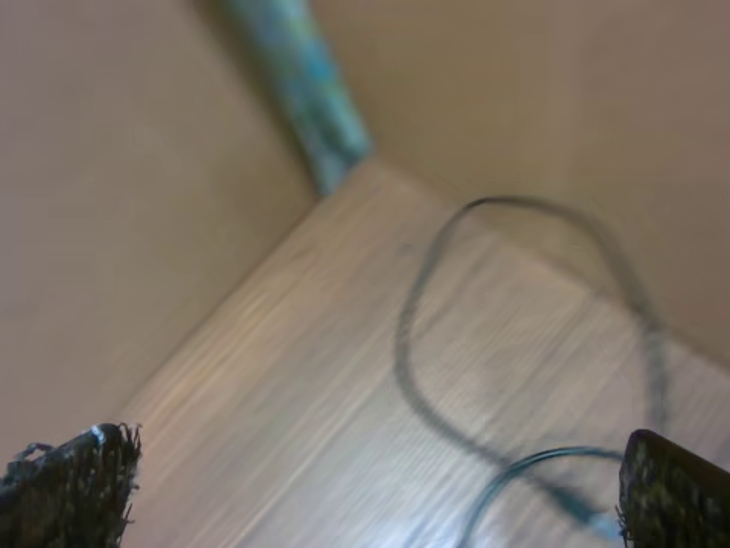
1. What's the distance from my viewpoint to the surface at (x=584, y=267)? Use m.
0.343 m
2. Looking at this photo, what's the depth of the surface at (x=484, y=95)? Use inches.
11.2 in
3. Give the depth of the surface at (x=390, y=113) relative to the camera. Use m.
0.385 m
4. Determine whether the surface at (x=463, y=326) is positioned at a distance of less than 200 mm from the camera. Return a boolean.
false
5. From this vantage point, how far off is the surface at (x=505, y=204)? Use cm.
35.8 cm
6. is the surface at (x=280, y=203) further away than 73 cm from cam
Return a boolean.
false
